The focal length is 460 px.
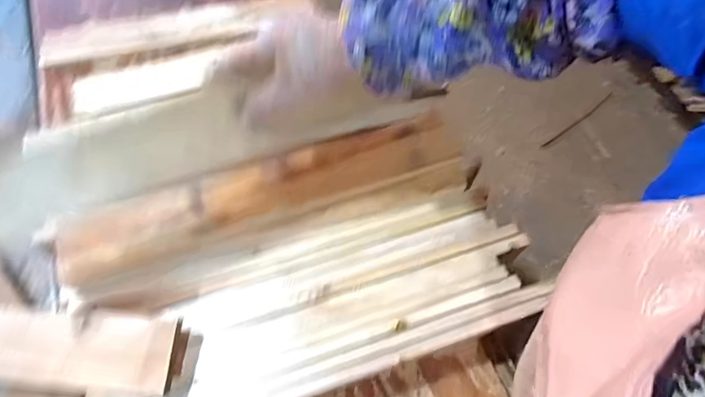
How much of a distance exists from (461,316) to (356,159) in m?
0.234

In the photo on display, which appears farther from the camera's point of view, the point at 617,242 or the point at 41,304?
the point at 41,304

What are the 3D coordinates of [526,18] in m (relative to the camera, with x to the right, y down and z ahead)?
(0.144, -0.149, 0.380)

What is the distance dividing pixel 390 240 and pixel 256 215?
16.9cm

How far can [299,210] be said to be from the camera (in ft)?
1.888

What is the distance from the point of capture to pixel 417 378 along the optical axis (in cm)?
57.9

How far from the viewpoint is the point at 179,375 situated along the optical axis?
0.498 m

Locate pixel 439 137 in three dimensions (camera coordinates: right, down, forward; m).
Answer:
(0.288, -0.204, 1.525)

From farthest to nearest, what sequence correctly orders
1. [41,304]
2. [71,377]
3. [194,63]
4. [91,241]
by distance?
[194,63] → [41,304] → [91,241] → [71,377]

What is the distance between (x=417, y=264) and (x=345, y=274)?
89 mm

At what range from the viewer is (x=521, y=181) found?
1.529 meters

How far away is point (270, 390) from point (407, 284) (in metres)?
0.195

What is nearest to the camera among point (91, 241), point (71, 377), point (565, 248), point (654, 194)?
point (654, 194)

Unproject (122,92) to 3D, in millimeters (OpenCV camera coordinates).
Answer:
(-396, -183, 789)

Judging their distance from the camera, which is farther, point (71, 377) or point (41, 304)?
point (41, 304)

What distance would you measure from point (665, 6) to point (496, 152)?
4.366 ft

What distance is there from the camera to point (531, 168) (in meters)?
1.526

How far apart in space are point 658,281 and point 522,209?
1.241 m

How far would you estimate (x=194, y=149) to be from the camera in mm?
459

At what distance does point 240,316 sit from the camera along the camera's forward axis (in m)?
0.530

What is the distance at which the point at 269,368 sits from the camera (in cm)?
50.3

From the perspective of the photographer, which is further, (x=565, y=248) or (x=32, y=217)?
(x=565, y=248)

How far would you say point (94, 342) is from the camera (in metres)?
0.497
